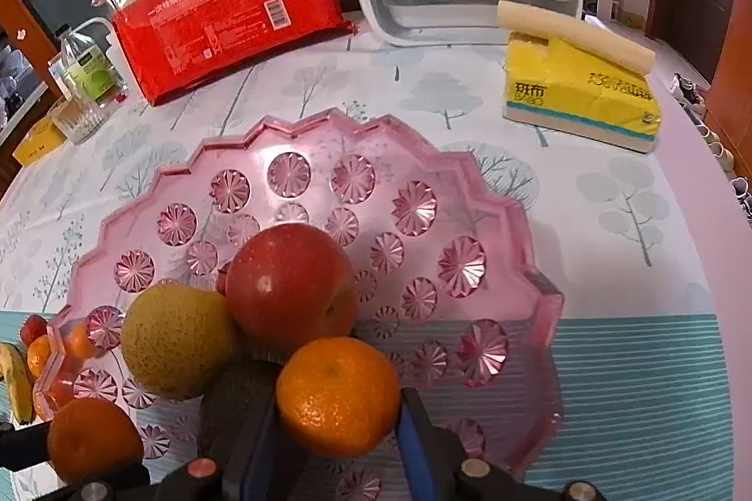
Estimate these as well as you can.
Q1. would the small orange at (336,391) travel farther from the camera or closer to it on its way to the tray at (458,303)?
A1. Farther.

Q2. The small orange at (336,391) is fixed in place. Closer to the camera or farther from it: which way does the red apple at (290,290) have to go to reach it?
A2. Closer.

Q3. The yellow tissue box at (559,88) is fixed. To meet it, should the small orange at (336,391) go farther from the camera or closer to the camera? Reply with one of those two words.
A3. Farther.

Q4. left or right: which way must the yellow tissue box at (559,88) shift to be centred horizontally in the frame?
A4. Left.

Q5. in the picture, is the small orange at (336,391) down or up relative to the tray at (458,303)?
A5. Down.

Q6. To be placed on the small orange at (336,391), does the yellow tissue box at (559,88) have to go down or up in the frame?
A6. Down.

